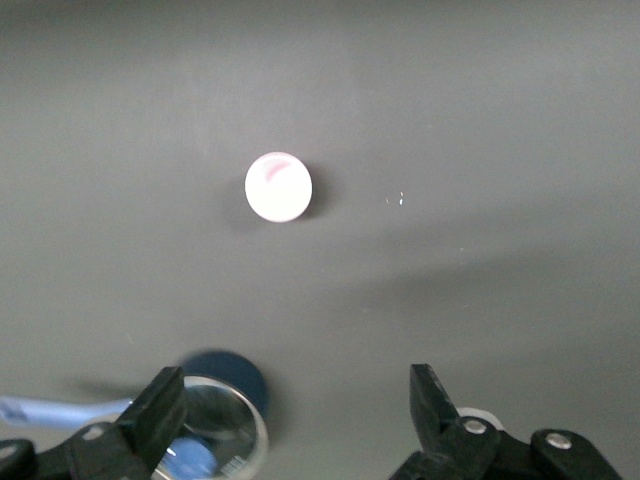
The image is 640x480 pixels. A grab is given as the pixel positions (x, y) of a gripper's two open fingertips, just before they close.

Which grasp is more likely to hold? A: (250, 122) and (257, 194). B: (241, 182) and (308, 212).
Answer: B

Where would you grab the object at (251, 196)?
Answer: [[258, 155], [303, 214]]

